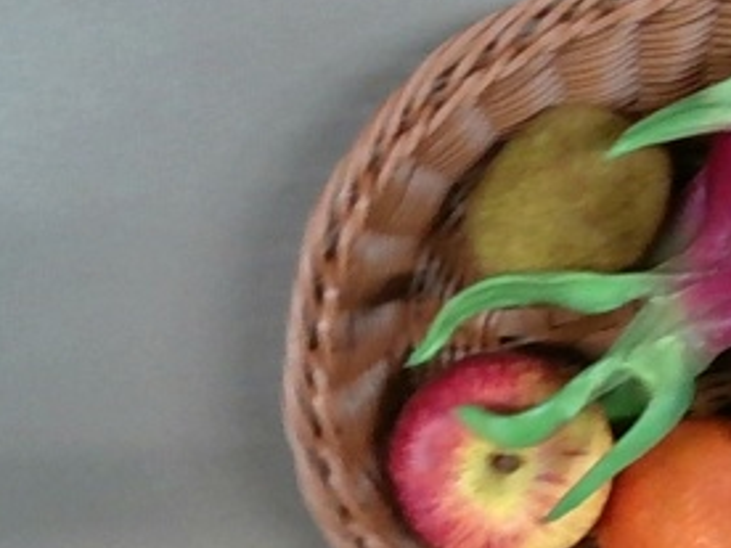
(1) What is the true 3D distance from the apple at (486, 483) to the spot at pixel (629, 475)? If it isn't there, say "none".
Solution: Approximately 1.9 inches
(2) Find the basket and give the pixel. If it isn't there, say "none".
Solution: (364, 268)
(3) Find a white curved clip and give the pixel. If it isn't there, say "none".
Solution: none
